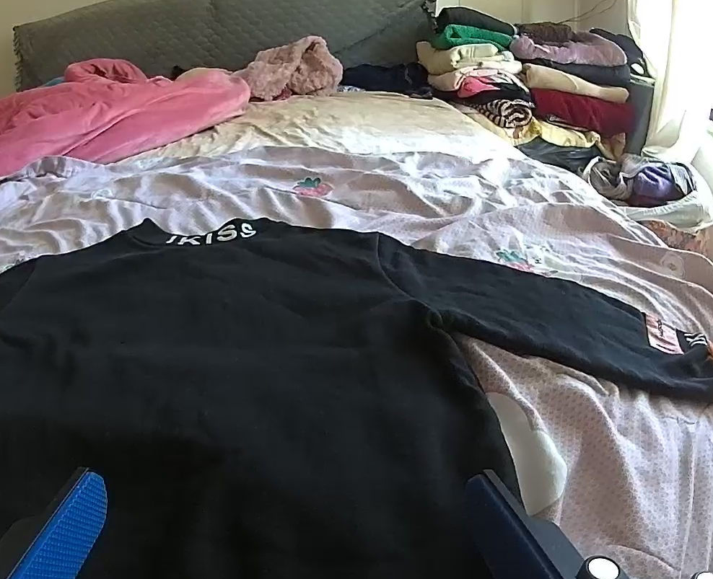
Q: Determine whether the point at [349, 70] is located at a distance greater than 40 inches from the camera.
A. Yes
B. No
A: A
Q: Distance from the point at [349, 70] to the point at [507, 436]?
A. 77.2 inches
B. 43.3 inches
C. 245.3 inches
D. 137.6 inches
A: A
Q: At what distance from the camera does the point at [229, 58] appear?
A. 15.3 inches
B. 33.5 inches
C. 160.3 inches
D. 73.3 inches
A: D
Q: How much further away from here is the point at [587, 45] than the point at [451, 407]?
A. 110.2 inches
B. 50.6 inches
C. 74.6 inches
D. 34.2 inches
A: B
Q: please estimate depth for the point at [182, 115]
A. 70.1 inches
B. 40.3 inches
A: B
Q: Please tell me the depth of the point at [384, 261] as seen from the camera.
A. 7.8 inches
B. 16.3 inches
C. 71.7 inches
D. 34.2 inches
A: B
